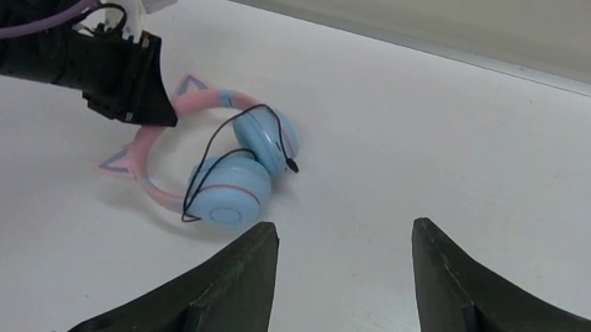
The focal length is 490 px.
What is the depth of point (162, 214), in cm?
58.4
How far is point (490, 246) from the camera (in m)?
0.549
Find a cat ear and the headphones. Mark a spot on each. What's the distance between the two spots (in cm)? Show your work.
Cat ear: pixel (116, 166), depth ≈ 57.5 cm
Headphones: pixel (228, 188), depth ≈ 50.4 cm
Difference in the image plane ≈ 15.5 cm
Depth difference = 57.5 - 50.4 = 7.1 cm
Straight-line distance = √(difference in the image plane² + depth difference²) = √(15.5² + 7.1²) = 17.0 cm
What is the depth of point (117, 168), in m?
0.576
